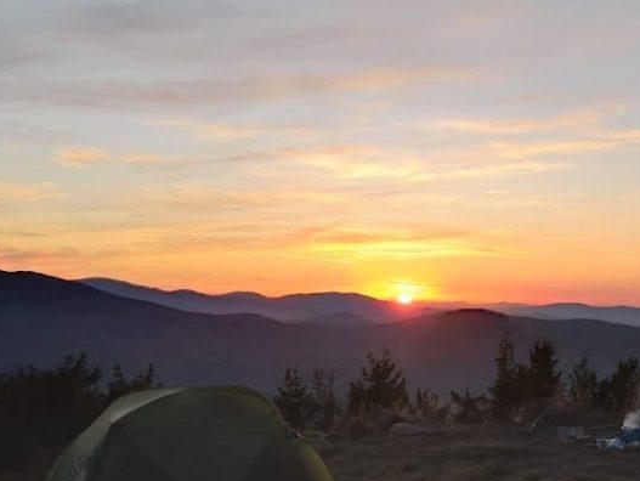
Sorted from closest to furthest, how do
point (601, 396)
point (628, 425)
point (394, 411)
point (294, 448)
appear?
point (294, 448) → point (628, 425) → point (394, 411) → point (601, 396)

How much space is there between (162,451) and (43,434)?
31.6ft

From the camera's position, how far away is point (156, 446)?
1031 cm

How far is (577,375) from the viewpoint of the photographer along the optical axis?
29.4 metres

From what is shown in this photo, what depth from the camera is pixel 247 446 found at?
10.6 metres

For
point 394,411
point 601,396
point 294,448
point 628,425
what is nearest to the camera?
point 294,448

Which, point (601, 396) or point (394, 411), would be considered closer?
point (394, 411)

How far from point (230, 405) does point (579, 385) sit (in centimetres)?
1862

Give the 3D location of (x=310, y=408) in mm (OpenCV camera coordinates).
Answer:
(-288, 5708, 28351)

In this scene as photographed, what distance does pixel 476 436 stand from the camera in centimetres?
1759

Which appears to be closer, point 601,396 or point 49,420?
point 49,420

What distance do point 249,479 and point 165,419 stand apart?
50.4 inches

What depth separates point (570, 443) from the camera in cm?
1605

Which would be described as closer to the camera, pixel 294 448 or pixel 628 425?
pixel 294 448

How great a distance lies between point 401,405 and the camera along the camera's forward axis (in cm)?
2486

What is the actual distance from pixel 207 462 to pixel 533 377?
19932mm

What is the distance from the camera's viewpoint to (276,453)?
10787mm

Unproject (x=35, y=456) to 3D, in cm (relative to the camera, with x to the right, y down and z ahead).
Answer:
(-557, 430, 1727)

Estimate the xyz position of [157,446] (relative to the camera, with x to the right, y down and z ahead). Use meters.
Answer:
(-1.93, 2.49, 10.31)

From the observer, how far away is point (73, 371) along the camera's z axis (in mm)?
21392

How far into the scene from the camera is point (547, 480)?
13.3m

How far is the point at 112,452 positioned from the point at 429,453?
25.5ft

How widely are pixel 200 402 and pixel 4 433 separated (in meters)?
8.94
